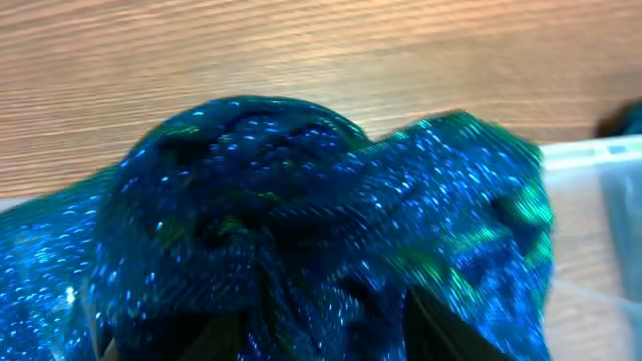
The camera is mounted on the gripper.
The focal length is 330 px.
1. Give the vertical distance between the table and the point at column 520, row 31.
0.0 in
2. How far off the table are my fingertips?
6.4 in
